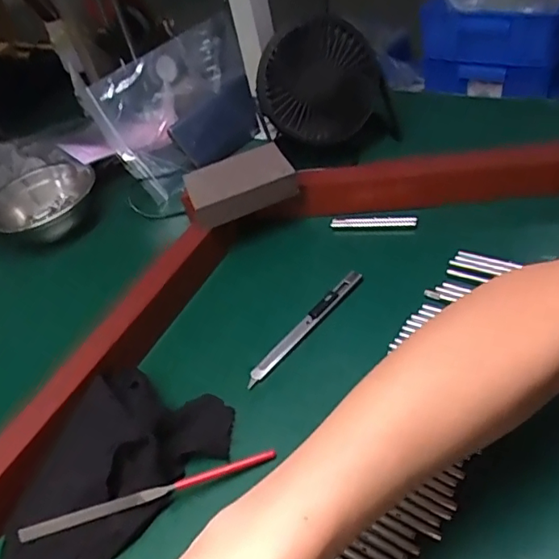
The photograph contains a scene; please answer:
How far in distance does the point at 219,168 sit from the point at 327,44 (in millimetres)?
197

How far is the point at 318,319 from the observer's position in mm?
438

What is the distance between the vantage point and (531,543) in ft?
0.971

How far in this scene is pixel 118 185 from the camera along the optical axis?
2.057 ft

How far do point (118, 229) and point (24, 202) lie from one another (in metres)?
0.119

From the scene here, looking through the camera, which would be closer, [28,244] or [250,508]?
[250,508]

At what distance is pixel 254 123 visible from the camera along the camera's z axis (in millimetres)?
696

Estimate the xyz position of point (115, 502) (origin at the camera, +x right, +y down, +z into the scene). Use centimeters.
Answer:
(-10.1, 13.7, 34.1)

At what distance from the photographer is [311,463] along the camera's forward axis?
237 mm

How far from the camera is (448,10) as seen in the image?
124.2cm

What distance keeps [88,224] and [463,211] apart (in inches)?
15.42

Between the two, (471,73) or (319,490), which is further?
(471,73)

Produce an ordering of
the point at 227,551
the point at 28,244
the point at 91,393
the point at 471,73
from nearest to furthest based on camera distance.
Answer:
the point at 227,551 < the point at 91,393 < the point at 28,244 < the point at 471,73

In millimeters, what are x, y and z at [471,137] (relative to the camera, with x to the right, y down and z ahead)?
(233, -172, 666)

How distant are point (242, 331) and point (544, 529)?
268mm

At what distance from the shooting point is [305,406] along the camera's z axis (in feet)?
1.298

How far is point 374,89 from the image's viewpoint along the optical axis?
22.79 inches

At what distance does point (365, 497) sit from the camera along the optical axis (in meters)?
0.220

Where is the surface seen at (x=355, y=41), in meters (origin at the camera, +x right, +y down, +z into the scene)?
(0.077, -0.240, 0.555)

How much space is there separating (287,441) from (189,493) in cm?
7.2

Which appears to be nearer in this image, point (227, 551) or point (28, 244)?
point (227, 551)

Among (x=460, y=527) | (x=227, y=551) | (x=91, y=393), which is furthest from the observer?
(x=91, y=393)

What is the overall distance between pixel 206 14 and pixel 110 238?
0.957 ft
